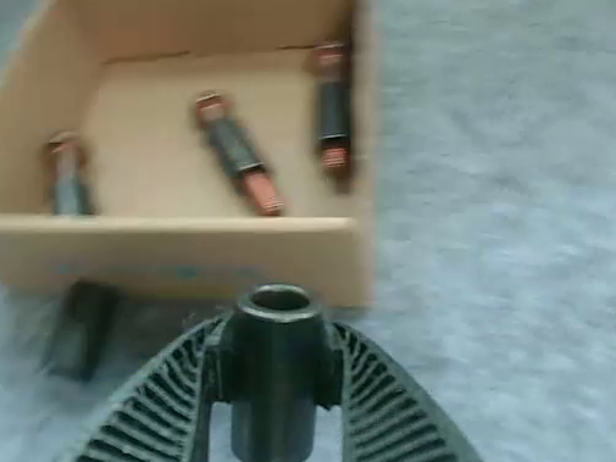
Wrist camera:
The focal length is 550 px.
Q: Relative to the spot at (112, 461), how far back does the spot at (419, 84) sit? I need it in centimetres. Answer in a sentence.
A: From the viewpoint, the spot at (419, 84) is farther than the spot at (112, 461) by approximately 18.3 cm.
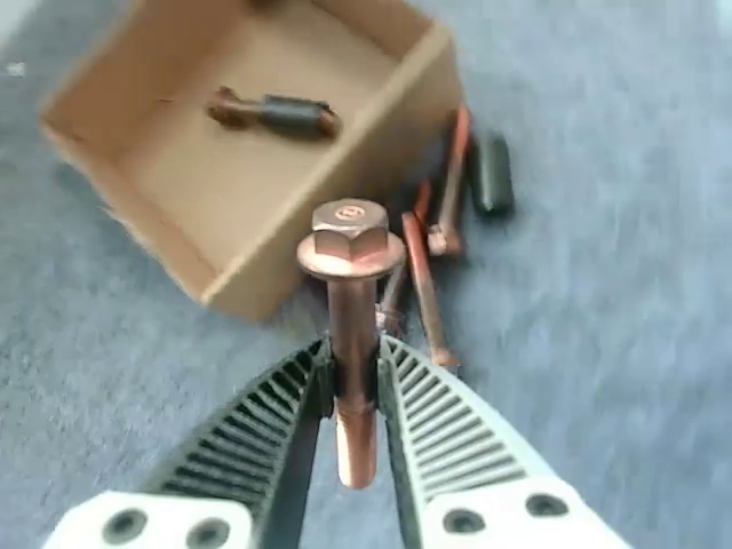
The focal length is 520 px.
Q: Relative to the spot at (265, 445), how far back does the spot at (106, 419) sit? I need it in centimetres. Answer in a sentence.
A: From the viewpoint, the spot at (106, 419) is farther than the spot at (265, 445) by approximately 18.1 cm.
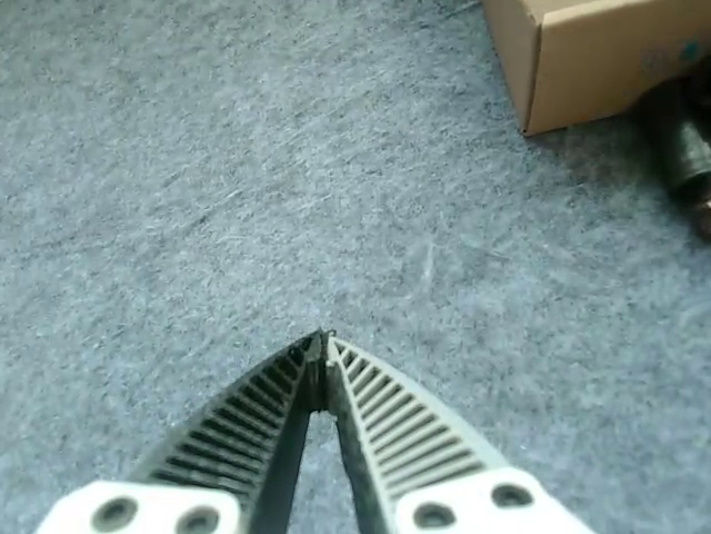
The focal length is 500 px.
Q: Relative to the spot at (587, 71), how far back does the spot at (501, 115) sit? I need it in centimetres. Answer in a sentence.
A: From the viewpoint, the spot at (501, 115) is farther than the spot at (587, 71) by approximately 3.5 cm.
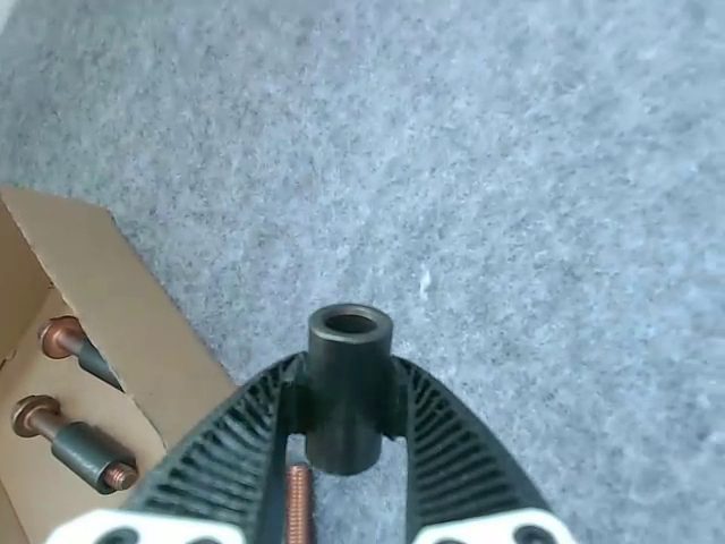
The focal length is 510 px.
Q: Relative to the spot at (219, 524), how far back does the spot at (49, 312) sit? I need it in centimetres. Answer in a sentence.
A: From the viewpoint, the spot at (49, 312) is farther than the spot at (219, 524) by approximately 18.8 cm.
